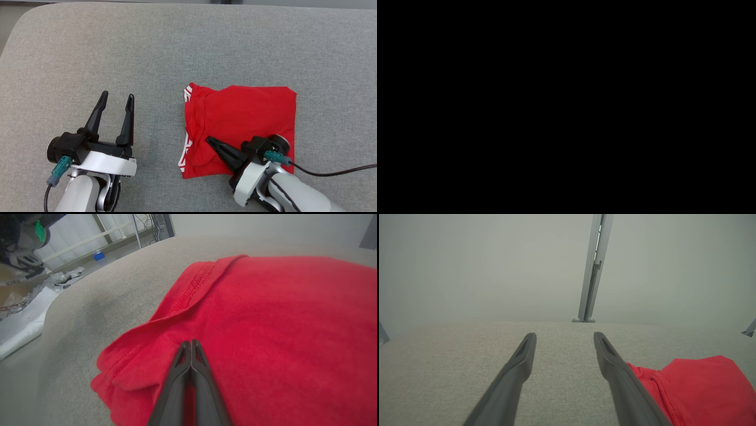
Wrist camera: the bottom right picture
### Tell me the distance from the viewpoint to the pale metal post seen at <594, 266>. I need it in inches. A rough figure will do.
25 inches.

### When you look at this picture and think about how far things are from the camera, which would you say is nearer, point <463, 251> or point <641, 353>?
Point <641, 353>.

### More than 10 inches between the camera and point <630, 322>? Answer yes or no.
Yes.

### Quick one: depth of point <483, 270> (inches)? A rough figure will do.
23 inches.

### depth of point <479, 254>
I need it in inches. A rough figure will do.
21 inches.

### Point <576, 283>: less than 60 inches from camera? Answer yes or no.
Yes.

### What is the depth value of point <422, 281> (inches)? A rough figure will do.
22 inches.

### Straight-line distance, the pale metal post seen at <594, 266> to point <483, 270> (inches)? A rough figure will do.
18 inches.

